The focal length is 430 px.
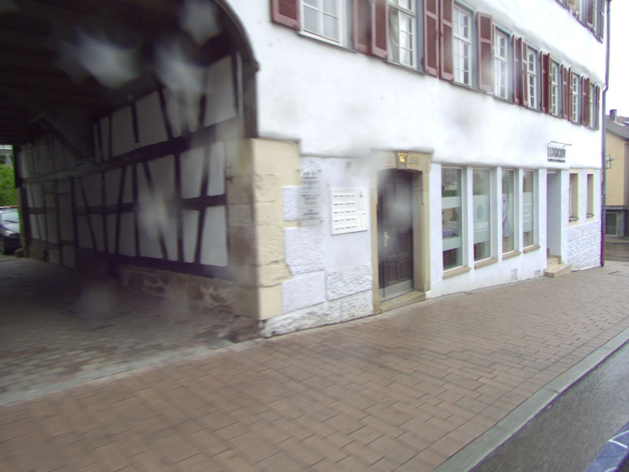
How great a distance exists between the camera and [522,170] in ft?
36.4

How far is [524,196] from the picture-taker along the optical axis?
11.3 m

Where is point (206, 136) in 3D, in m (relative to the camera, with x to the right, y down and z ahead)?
(-1.51, -1.33, 5.85)

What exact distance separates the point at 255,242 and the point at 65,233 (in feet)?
25.7

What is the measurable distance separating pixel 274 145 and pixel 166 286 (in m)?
3.21

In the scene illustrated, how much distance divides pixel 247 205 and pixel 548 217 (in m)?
10.5

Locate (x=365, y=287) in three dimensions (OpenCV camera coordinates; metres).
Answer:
(0.75, 0.74, 6.57)

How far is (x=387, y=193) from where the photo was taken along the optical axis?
27.6 ft

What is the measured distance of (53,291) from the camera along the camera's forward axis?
7759 mm

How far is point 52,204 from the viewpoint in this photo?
11074mm

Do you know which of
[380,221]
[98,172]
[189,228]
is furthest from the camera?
[98,172]

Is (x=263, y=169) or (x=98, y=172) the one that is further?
(x=98, y=172)

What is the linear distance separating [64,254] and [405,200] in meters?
8.71

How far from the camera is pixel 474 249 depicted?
9.37 m

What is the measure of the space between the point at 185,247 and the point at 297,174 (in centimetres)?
218

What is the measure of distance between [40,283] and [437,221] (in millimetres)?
8086

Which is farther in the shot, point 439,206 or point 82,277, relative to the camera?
point 82,277

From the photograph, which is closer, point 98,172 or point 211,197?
point 211,197

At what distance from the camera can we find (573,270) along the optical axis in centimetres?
1368

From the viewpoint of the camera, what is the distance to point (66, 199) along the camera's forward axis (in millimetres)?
10206

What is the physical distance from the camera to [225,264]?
5.74 metres

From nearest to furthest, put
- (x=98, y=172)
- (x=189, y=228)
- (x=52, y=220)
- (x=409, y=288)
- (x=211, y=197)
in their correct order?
(x=211, y=197) < (x=189, y=228) < (x=409, y=288) < (x=98, y=172) < (x=52, y=220)

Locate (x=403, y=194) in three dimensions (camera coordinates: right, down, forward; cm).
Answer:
(165, -75, 817)
